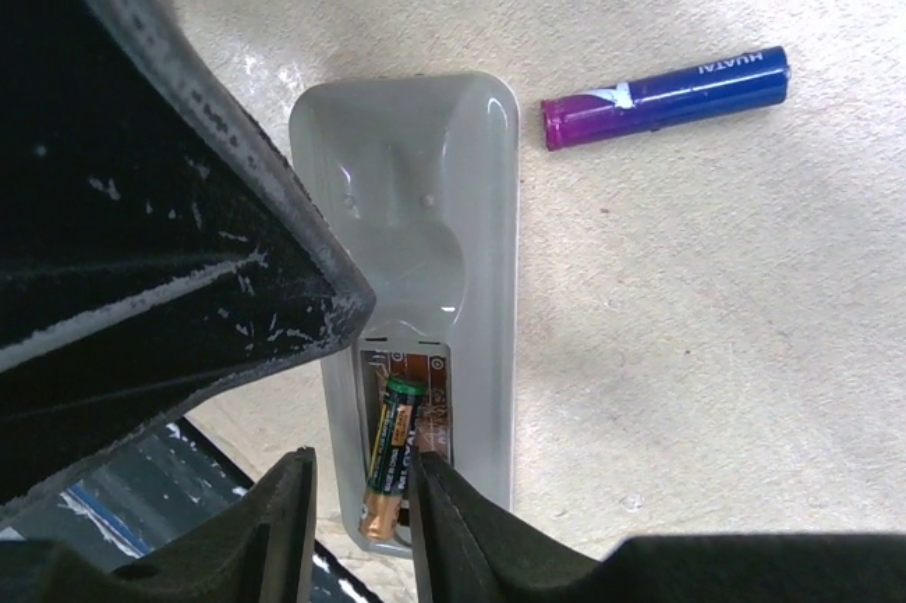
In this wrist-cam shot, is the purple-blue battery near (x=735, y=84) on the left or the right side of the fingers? right
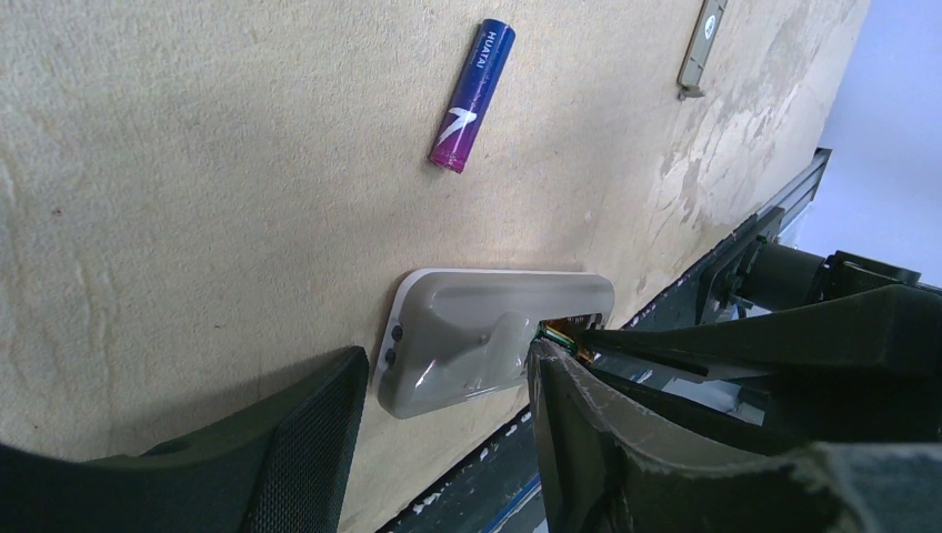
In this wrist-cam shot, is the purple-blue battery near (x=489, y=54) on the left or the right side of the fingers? right
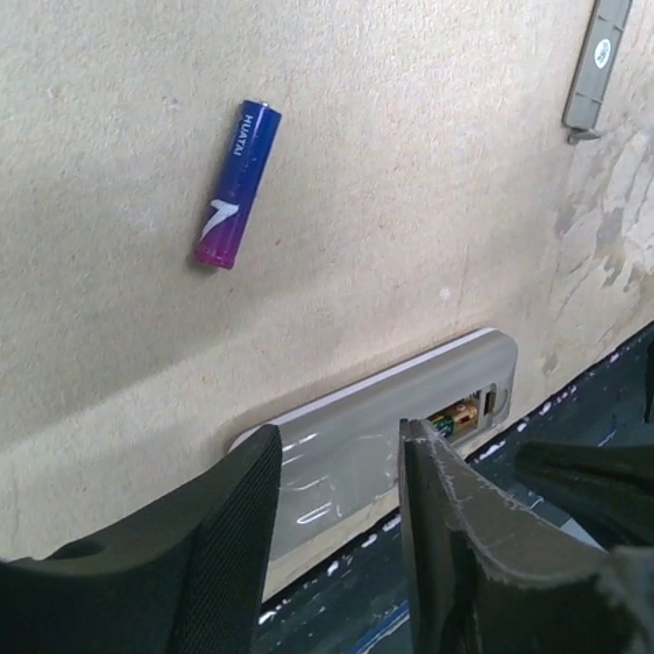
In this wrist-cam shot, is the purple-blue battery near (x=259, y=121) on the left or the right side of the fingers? left
